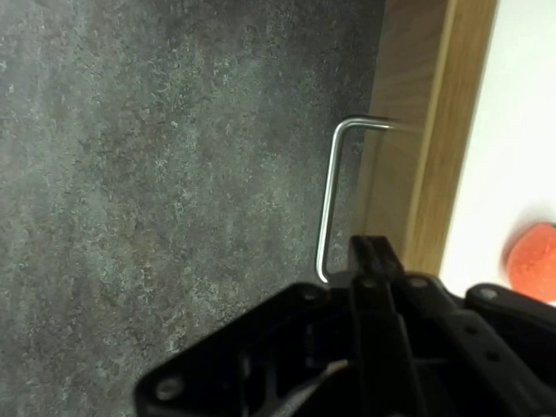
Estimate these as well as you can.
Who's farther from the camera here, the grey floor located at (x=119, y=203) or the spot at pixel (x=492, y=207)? The grey floor located at (x=119, y=203).
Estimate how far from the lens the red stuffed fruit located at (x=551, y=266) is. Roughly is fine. 27 centimeters.
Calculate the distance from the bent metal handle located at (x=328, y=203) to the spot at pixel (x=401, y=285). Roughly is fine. 14 centimeters.
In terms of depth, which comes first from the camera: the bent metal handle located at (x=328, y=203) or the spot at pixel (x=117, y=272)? The bent metal handle located at (x=328, y=203).
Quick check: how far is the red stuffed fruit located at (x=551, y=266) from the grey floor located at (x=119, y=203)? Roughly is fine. 98 centimeters.
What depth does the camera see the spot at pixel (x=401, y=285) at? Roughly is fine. 13 centimeters.
